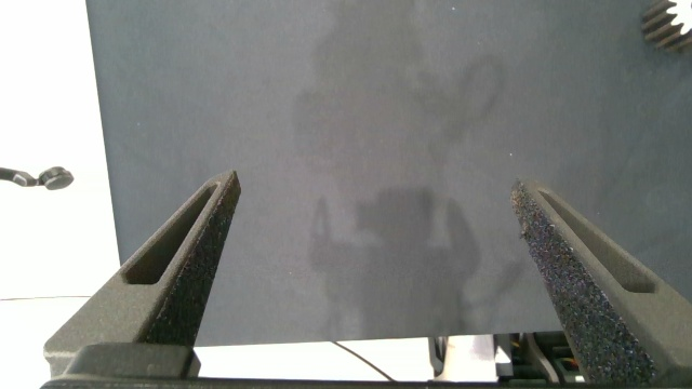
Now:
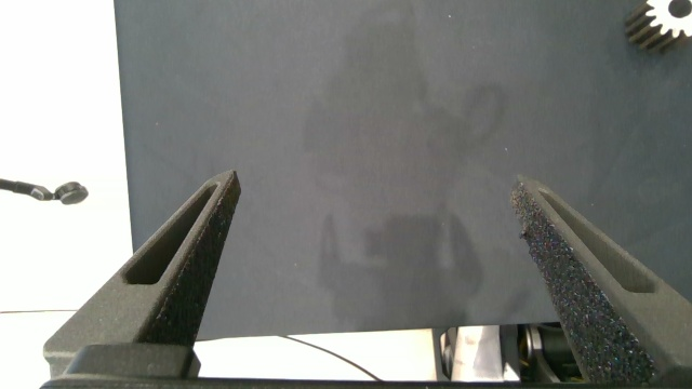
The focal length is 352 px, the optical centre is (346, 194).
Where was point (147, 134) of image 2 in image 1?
[129, 135]
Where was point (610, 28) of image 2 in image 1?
[625, 24]
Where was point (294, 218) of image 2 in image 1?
[288, 225]
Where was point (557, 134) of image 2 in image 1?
[564, 139]
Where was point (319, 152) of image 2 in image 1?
[313, 156]
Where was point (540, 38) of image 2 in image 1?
[550, 34]
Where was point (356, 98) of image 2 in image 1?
[352, 98]
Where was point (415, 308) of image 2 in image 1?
[414, 317]
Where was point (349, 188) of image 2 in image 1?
[346, 194]
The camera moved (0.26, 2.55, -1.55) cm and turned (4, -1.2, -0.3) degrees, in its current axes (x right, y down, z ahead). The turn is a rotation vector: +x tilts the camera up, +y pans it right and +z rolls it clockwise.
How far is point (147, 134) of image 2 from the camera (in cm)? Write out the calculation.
Match in image 1: (129, 135)
Lens distortion: small
With the camera's turn undone = (129, 135) rotated by (-4, 1.2, 0.3) degrees = (141, 159)
Parallax in y = 159 - 134 = 25 px
Pixels from centre = 159 - 194 = -35 px
Depth = (focal length × move down - pixels from centre × move ahead) / parallax = (352 × 2.55 - (-35) × (-1.55)) / 25 = (897.6 - 54.25) / 25 = 843.35 / 25 = 33.7 cm
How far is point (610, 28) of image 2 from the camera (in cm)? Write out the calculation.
Match in image 1: (625, 24)
Lens distortion: small
With the camera's turn undone = (625, 24) rotated by (-4, 1.2, 0.3) degrees = (629, 52)
Parallax in y = 52 - 28 = 24 px
Pixels from centre = 52 - 194 = -142 px
Depth = (focal length × move down - pixels from centre × move ahead) / parallax = (352 × 2.55 - (-142) × (-1.55)) / 24 = (897.6 - 220.1) / 24 = 677.5 / 24 = 28.2 cm
